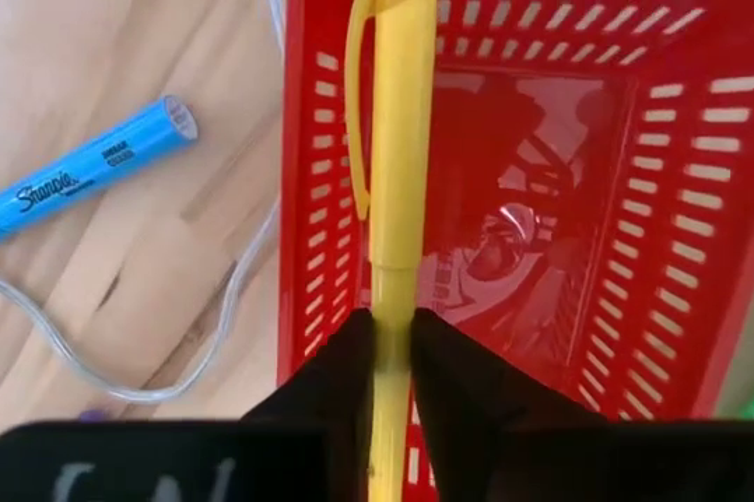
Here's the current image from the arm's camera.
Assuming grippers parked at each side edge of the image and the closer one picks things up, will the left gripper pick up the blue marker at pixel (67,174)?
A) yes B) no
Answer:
A) yes
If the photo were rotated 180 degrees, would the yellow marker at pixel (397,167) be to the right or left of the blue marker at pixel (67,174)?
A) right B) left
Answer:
B) left
